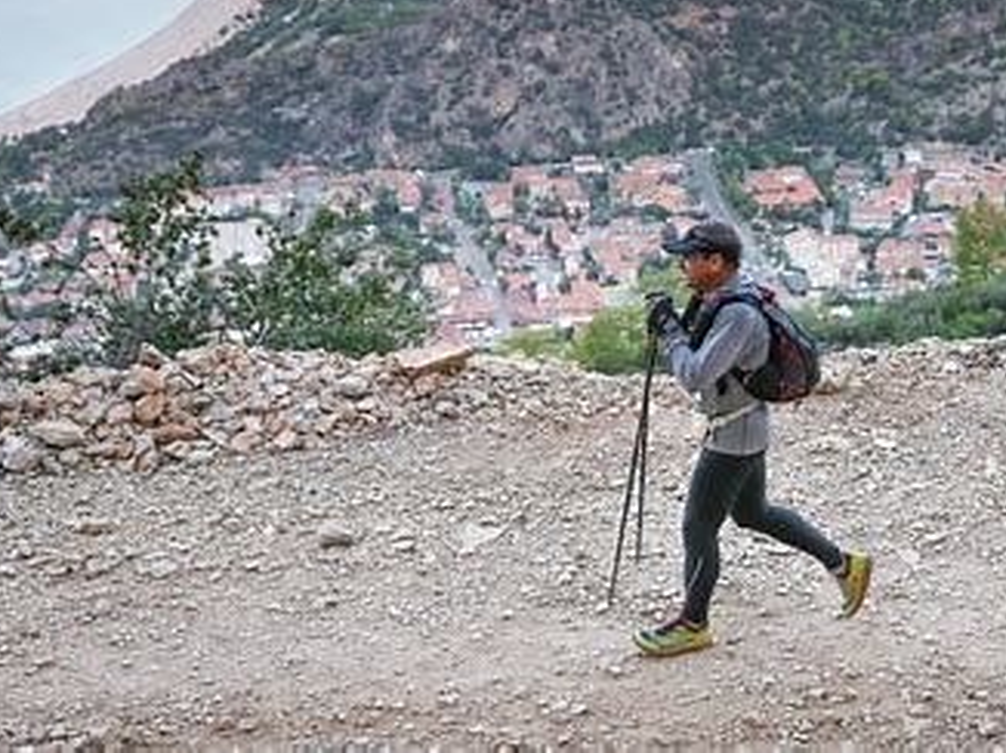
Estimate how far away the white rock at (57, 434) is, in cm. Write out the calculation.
Opposite edges: (28, 432), (86, 432)
Real span ≈ 24.3 cm
Span in pixels = 86 − 28 = 58 px
Focal length ≈ 1600 px
Depth = focal length × real span / span in pixels = 1600 × 24.3 / 58 = 670.3 cm
